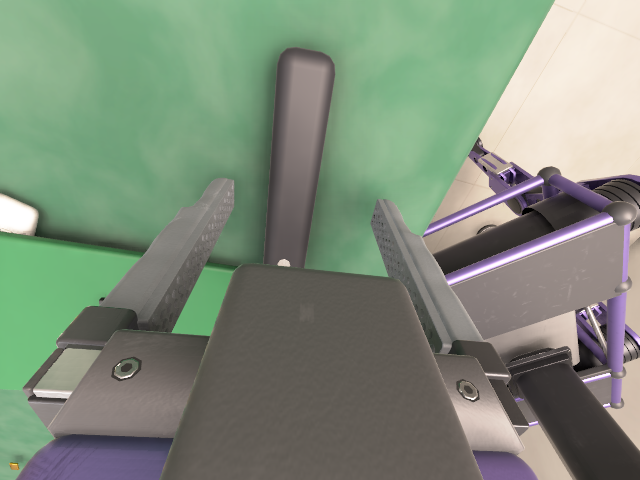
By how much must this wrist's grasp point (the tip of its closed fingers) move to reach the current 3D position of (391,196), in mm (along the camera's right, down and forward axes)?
(55, -7, 22)

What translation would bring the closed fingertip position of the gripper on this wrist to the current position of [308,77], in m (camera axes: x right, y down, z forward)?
(0.003, -0.052, -0.036)

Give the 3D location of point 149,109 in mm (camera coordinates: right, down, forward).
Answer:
(-93, -71, 156)

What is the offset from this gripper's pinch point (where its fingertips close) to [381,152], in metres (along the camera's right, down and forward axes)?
(0.045, -0.031, 0.006)

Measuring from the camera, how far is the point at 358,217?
197 millimetres

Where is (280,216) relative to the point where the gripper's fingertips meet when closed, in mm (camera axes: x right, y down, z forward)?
(-14, 8, -1)

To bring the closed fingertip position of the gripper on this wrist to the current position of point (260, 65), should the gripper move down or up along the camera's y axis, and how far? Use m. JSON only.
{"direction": "up", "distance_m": 0.067}

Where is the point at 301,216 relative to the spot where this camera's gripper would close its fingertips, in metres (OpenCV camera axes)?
(-0.002, 0.008, 0.001)

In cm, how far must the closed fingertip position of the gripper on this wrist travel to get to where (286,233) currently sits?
2.2

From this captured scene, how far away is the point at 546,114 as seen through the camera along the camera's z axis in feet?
2.97

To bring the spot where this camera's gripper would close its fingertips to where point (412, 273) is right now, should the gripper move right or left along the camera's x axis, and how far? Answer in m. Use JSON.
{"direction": "right", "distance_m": 0.044}

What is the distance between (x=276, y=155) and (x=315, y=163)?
2.1 centimetres

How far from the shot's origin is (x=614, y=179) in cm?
50.0

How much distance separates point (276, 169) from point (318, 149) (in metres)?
0.03

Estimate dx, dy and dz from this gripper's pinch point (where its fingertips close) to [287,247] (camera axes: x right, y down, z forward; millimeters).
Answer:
(-12, 26, 11)

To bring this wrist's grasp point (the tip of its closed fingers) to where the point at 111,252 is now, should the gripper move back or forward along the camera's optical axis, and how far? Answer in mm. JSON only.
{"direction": "forward", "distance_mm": 24}

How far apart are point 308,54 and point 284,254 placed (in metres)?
0.11

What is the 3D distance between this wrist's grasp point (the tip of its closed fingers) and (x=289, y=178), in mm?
18

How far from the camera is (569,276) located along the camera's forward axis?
449 millimetres

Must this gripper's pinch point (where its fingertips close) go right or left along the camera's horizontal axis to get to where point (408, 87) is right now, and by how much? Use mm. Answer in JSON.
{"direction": "right", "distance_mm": 56}
